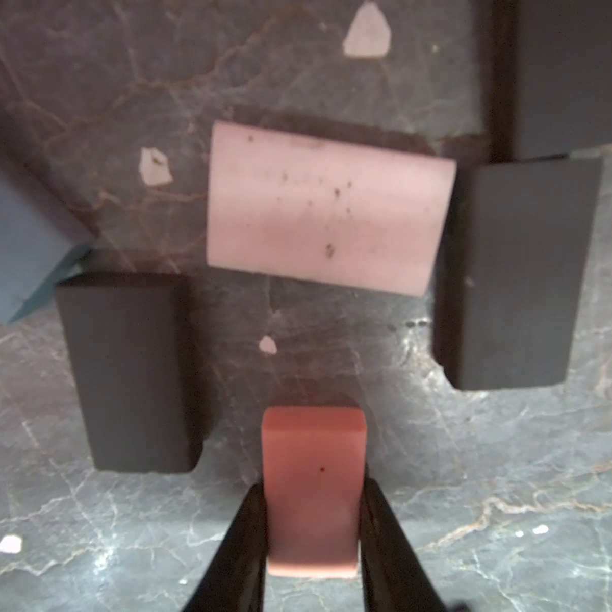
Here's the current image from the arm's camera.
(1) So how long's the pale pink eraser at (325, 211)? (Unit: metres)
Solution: 0.044
